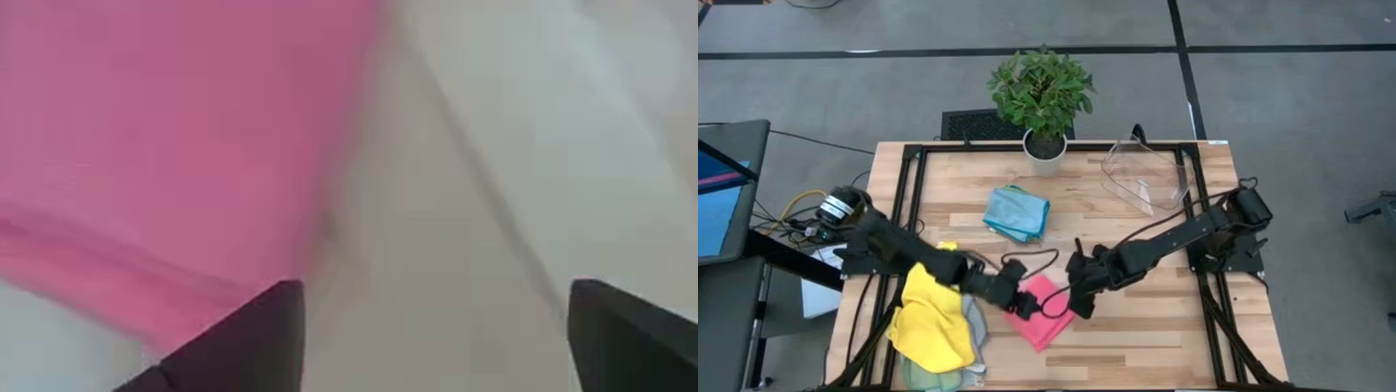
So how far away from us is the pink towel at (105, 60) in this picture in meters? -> 0.206 m
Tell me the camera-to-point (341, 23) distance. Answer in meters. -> 0.192 m
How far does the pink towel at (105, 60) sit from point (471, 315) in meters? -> 0.133 m
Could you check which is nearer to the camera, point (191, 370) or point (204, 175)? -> point (191, 370)
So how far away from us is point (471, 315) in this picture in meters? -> 0.183 m
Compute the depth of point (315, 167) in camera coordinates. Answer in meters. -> 0.192 m
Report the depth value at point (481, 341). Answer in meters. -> 0.183 m
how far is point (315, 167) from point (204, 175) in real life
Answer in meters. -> 0.033 m
